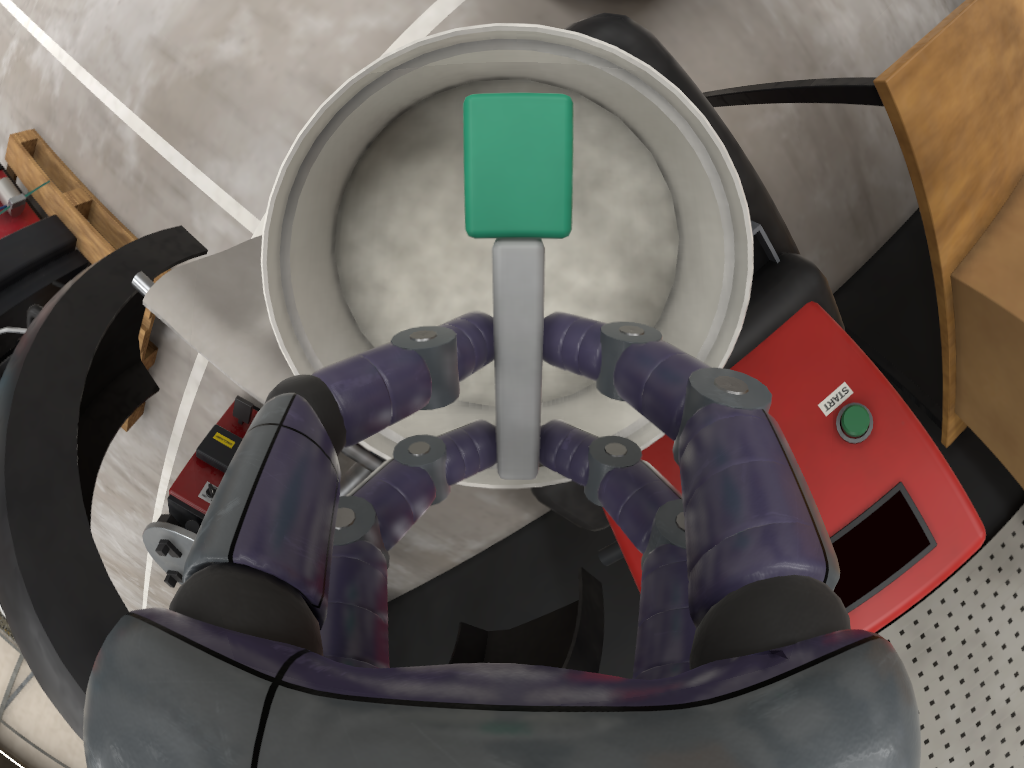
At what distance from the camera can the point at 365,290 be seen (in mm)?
217

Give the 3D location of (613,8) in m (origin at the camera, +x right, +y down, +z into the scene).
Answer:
(0.260, -0.962, 0.714)

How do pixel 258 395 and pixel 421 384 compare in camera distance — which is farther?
pixel 258 395

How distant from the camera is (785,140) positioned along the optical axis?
88.0 cm

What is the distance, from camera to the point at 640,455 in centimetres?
13.7

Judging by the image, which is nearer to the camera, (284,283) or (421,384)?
(421,384)

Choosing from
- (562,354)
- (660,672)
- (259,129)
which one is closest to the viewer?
(660,672)

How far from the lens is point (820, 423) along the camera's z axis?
0.26 meters

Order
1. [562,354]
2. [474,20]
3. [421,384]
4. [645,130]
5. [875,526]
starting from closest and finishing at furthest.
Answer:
[421,384] → [562,354] → [645,130] → [875,526] → [474,20]

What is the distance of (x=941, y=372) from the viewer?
684 millimetres

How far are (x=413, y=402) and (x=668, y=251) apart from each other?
170mm

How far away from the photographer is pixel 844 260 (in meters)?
1.08

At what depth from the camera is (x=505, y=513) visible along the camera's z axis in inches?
66.48

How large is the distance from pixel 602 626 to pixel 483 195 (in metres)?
0.75

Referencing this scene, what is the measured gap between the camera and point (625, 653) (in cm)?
99.6

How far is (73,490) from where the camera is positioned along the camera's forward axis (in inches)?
7.52

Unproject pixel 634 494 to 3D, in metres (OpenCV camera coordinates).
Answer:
(0.038, 0.034, 0.121)

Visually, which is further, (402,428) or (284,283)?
(402,428)

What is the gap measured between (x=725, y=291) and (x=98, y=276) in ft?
2.05

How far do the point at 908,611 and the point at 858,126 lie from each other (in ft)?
4.63

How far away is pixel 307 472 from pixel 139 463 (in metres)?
2.54

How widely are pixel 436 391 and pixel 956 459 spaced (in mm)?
1202

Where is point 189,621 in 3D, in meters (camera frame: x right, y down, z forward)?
(-0.035, 0.026, 0.029)
